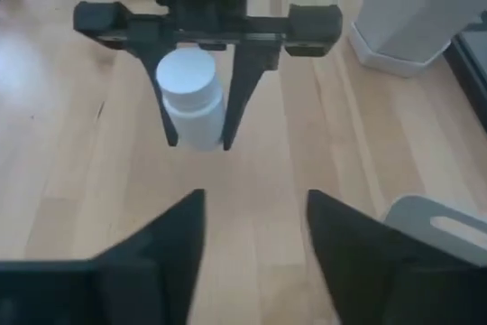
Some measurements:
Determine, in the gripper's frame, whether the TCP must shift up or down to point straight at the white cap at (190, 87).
It's up.
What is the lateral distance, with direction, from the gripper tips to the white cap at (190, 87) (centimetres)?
About 3.2 cm left, I think.
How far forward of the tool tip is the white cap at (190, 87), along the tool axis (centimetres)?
7.9 cm ahead.
